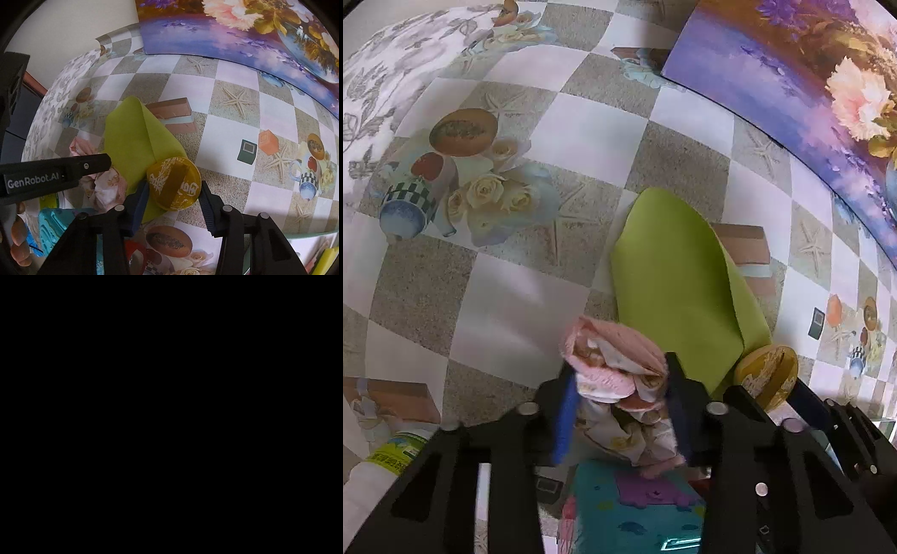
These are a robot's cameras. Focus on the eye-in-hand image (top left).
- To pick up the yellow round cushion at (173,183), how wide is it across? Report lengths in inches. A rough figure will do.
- 2 inches
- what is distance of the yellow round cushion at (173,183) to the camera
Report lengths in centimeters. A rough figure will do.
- 11 centimeters
